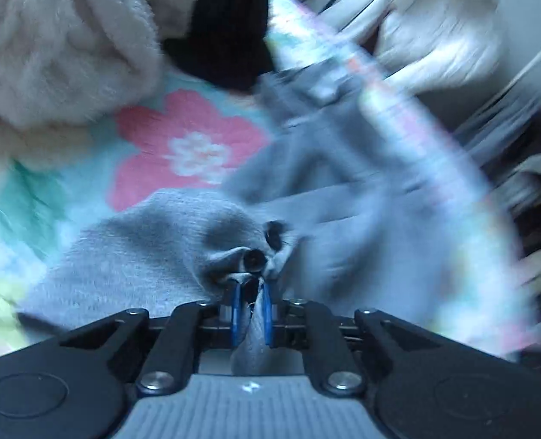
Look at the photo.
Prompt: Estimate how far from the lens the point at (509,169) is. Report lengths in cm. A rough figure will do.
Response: 121

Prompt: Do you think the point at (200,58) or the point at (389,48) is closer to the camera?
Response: point at (200,58)

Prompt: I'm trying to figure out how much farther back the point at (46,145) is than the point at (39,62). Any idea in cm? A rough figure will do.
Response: 4

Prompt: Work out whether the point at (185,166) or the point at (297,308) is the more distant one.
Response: point at (185,166)

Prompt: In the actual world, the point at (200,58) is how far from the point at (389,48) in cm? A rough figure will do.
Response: 102

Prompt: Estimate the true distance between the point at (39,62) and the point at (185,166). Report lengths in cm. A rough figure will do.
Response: 15

